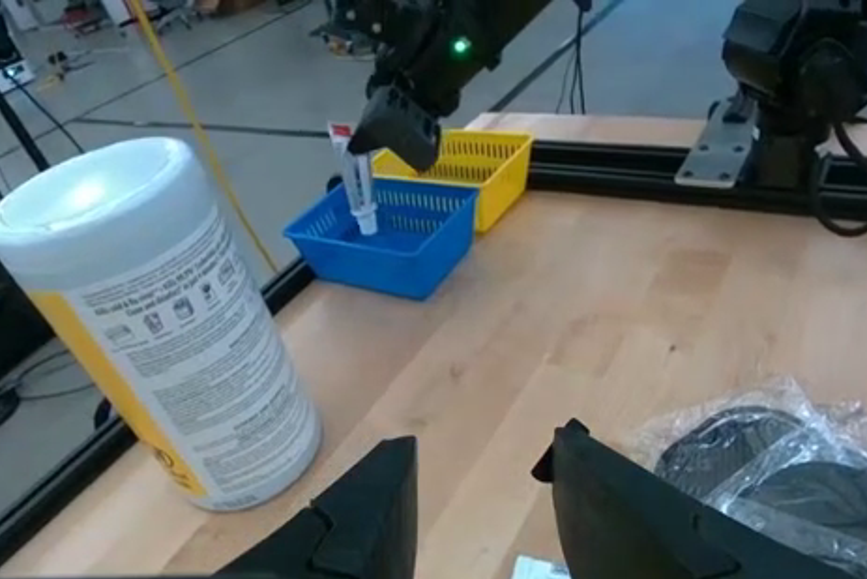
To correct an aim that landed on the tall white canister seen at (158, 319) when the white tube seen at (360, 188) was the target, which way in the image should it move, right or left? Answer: Right
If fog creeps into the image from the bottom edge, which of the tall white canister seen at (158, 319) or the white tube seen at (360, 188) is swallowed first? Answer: The tall white canister
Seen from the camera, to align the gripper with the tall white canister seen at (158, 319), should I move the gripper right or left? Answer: Left
